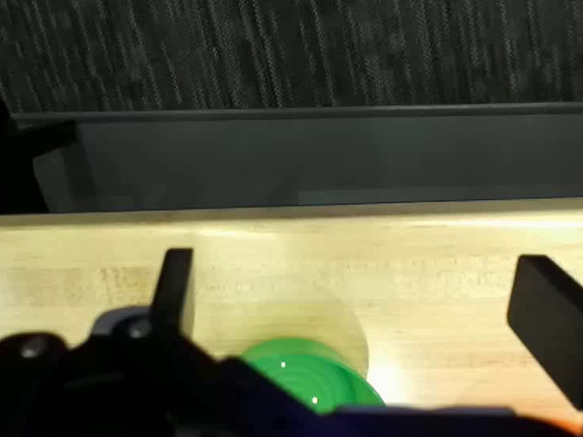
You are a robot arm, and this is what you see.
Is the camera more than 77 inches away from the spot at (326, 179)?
no
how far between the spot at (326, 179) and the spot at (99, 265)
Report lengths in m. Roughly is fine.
0.89 meters
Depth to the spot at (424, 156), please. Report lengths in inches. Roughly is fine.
48 inches
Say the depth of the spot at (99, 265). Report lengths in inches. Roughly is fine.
14 inches
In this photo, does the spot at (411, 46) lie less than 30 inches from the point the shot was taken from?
no
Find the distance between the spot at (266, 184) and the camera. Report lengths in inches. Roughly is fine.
48 inches
